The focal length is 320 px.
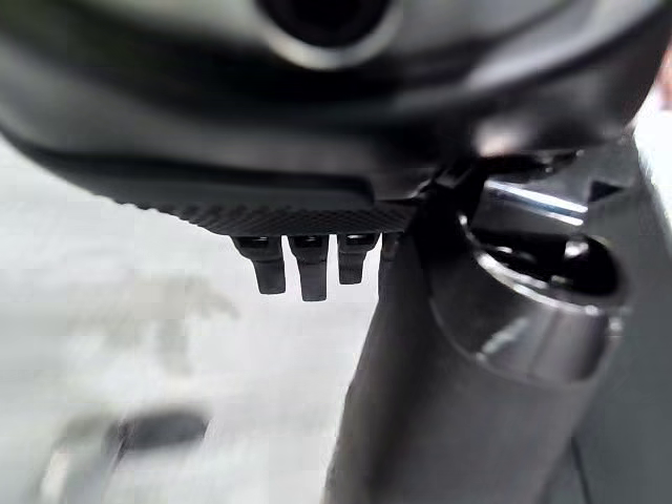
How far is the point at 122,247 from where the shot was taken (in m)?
0.51

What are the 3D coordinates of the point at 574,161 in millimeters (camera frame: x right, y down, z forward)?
(44, -20, 63)

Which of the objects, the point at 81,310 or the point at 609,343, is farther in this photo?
the point at 81,310

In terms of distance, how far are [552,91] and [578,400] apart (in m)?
0.06

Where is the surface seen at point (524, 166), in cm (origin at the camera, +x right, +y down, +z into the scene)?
(3.4, -1.9, 6.3)

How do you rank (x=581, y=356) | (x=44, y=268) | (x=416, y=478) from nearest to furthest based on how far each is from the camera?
(x=581, y=356) < (x=416, y=478) < (x=44, y=268)

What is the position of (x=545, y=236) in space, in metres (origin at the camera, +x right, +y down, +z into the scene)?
(0.040, -0.006, 0.066)

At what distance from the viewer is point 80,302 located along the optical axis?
19.01 inches

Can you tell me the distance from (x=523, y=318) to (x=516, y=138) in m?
0.03

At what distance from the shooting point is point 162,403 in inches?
20.31

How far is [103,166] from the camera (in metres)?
0.06

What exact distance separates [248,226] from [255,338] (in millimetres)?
527

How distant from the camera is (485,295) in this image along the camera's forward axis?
0.212 feet

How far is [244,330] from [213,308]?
65 millimetres

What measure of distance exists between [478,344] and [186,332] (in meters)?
0.57

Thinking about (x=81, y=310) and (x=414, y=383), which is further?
(x=81, y=310)

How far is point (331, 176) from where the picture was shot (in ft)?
0.21

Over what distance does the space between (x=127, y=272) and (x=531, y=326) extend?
1.951ft

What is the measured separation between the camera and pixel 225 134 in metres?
0.06

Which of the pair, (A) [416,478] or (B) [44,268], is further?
(B) [44,268]

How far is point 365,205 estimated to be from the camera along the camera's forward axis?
0.251 ft

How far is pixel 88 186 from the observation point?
0.06 metres

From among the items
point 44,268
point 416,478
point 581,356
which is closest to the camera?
point 581,356
